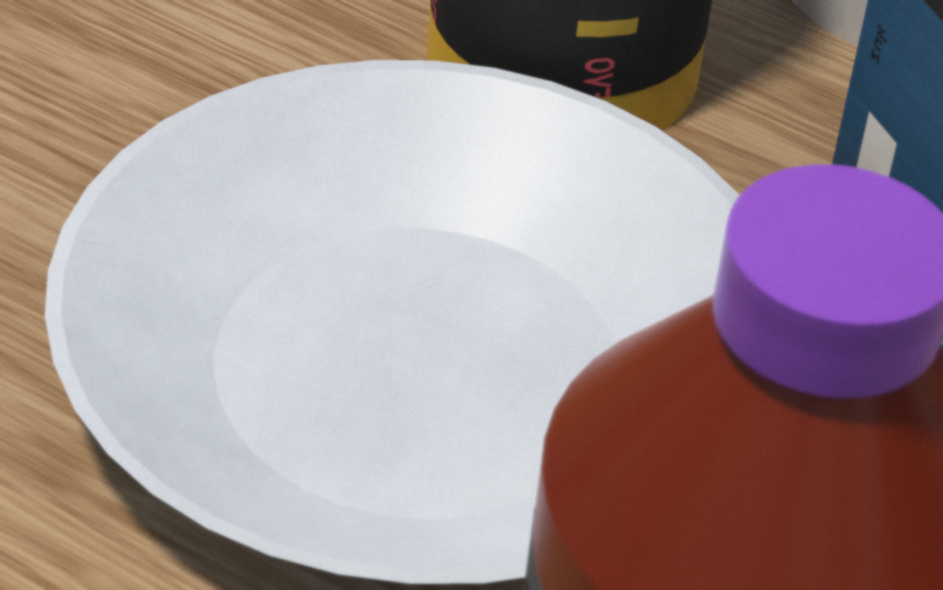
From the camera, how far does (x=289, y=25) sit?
597 millimetres

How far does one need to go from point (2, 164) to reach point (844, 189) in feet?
0.855

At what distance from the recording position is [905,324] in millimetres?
325

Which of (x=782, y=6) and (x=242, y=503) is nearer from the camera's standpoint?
(x=242, y=503)

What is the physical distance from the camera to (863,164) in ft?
1.750

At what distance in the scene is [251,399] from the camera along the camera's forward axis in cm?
50.6

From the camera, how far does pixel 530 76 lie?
0.560 metres

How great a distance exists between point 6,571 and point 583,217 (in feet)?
0.465

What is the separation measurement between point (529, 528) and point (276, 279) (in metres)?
0.085

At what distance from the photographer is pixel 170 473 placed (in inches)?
18.47

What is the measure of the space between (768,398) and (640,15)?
0.737 feet

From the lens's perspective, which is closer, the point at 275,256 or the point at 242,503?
the point at 242,503

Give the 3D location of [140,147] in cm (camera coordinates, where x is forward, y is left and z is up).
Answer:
(52.8, 6.6, 3.0)

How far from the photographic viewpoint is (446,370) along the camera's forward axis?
0.515 metres

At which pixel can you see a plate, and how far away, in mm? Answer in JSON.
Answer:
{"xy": [370, 303], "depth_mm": 527}

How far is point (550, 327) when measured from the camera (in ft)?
1.725

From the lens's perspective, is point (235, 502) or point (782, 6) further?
point (782, 6)

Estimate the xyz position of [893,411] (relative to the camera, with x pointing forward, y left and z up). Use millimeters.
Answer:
(338, -54, -15)
